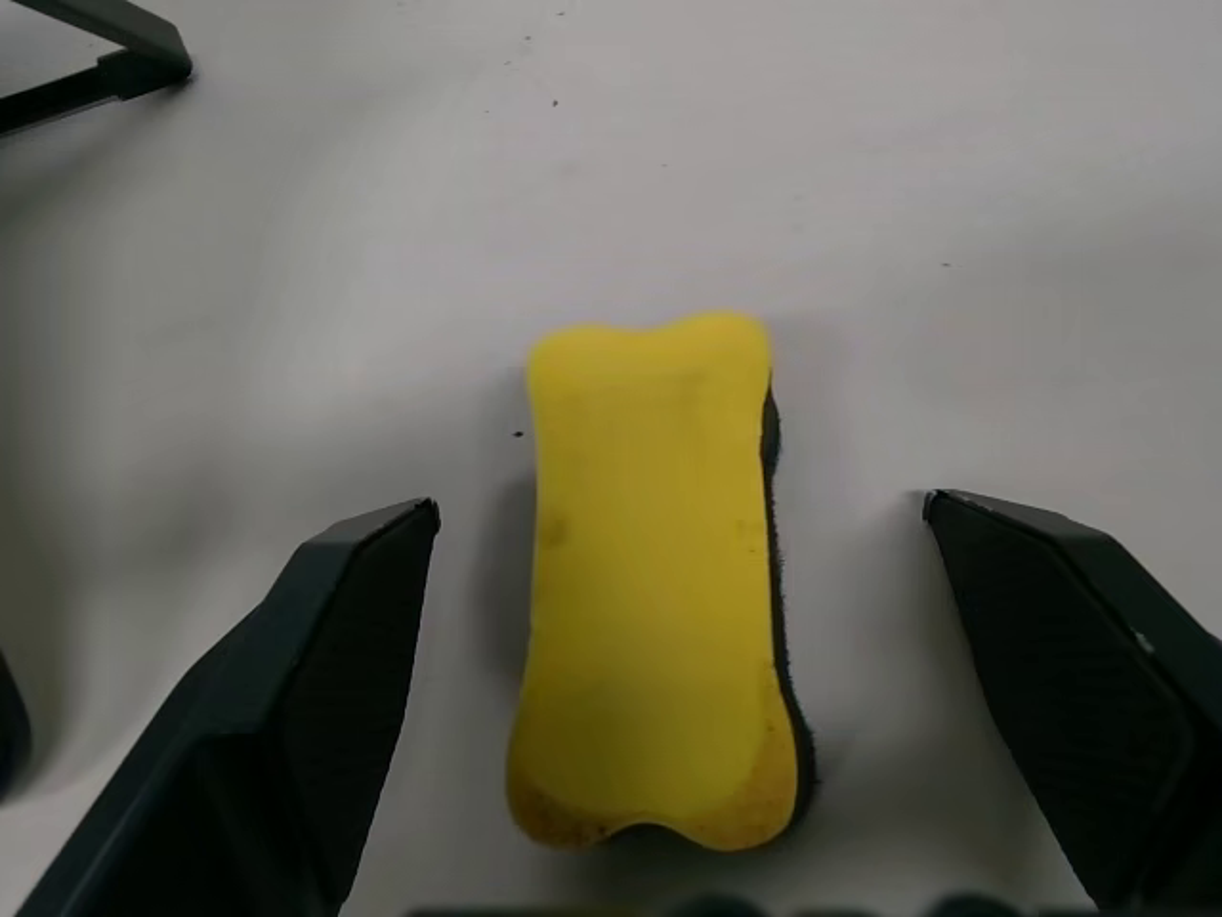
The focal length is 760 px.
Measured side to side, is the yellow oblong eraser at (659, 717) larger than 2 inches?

nope

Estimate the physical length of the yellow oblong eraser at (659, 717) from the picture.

6.5 centimetres

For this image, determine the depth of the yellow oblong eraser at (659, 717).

8.5 centimetres

